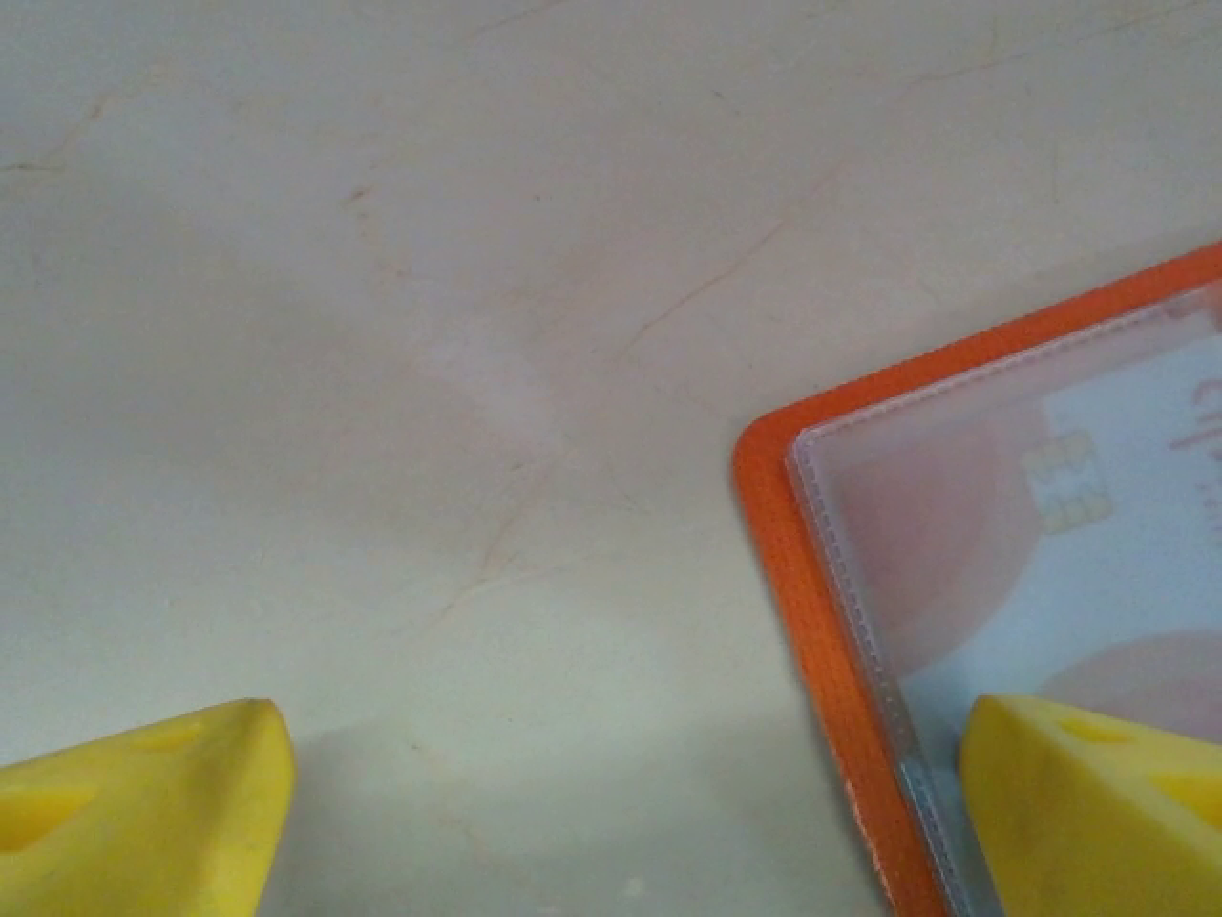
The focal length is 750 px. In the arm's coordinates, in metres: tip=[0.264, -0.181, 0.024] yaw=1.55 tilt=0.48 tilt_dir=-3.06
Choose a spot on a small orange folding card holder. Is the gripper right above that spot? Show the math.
Small orange folding card holder: pixel (978, 516)
Going straight down, the gripper lands at: (628, 711)
Offset right in the image ≈ 0.046 m
Offset up in the image ≈ 0.026 m
Image right, in the arm's axes = (cos(yaw), sin(yaw)) = (cos(1.55), sin(1.55)) = (0.021, 1.000)
Image up, in the arm's axes = (-sin(yaw), cos(yaw)) = (-1.000, 0.021)
Move = offset right × image right + offset up × image up = 0.046 × (0.021, 1.000) + 0.026 × (-1.000, 0.021) = (-0.025, 0.047) m
New position = tip + move = (0.264, -0.181) + (-0.025, 0.047) = (0.239, -0.134) m
Length of the move = √((-0.025)² + 0.047²) = 0.053 m
Lined up (within 0.02 m)? 0.053 ≥ 0.02, so no
